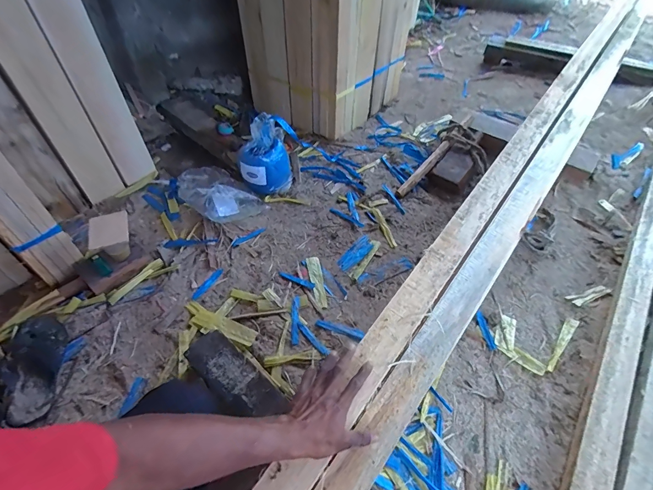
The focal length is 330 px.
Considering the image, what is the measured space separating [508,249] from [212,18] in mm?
1552

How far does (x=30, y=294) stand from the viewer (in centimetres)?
93.7

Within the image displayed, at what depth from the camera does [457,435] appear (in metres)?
0.713

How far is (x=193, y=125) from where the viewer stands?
57.82 inches

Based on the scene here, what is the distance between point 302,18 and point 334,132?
416 mm

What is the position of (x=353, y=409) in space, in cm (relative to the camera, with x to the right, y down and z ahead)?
(4.1, 25.1, 50.4)

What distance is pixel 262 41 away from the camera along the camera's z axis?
138.8 centimetres

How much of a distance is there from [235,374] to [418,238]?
685 mm

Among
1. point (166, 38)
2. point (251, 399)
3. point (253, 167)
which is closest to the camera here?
point (251, 399)

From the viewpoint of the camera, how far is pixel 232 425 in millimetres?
395

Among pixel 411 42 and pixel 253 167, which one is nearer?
pixel 253 167

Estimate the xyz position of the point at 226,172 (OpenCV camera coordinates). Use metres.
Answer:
(-0.393, -0.283, 1.299)

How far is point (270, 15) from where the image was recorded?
1258mm

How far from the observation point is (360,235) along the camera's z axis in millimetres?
1067

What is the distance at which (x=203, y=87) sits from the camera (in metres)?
1.543

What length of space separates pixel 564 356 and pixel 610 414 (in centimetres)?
15.1

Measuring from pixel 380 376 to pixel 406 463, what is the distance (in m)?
0.269

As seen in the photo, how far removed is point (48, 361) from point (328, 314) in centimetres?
67.6

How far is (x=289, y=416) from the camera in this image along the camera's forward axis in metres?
0.467

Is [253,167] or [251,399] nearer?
[251,399]

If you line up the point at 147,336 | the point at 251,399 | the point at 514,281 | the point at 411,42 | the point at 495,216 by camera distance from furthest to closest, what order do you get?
the point at 411,42 → the point at 514,281 → the point at 147,336 → the point at 495,216 → the point at 251,399

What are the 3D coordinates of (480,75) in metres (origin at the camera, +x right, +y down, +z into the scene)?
(0.806, -0.887, 1.738)

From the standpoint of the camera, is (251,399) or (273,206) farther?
(273,206)
